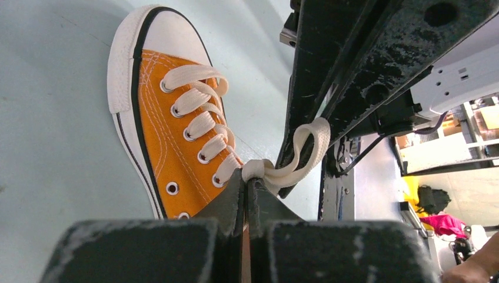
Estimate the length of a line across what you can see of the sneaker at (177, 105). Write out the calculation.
Real span: about 8.2 cm
Edges: (118, 133), (227, 83)
Span in the image = sqrt((227 - 118)^2 + (133 - 83)^2) = 120 px
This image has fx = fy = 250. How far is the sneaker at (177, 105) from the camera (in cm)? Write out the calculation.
Distance from the camera = focal length * real span / span in the image = 250 * 8.2 / 120 = 17.1 cm
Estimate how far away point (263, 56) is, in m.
0.347
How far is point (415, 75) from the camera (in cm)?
8.7
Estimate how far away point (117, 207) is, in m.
0.162
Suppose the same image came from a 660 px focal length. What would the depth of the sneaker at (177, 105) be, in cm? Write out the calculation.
Distance from the camera = focal length * real span / span in the image = 660 * 8.2 / 120 = 45.1 cm
